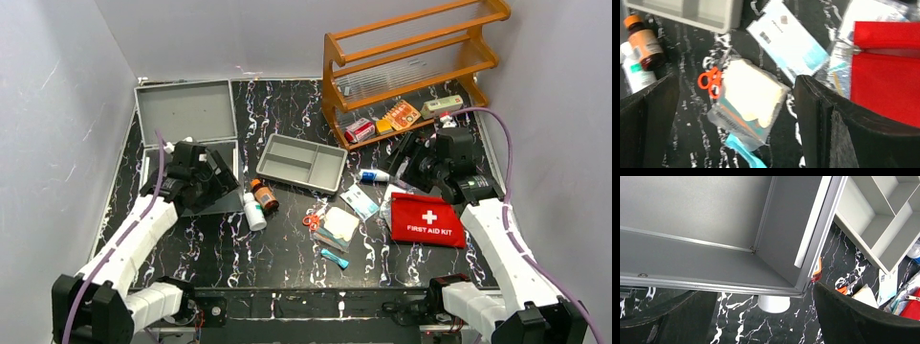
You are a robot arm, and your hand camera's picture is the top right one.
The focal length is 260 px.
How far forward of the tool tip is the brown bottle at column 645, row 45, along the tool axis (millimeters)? 196 mm
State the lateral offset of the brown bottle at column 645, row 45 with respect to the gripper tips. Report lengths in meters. left: 0.161 m
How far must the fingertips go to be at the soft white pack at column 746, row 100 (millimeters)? 208 mm
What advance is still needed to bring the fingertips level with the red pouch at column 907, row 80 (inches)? 1.5 in
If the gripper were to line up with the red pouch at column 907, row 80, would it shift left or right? right
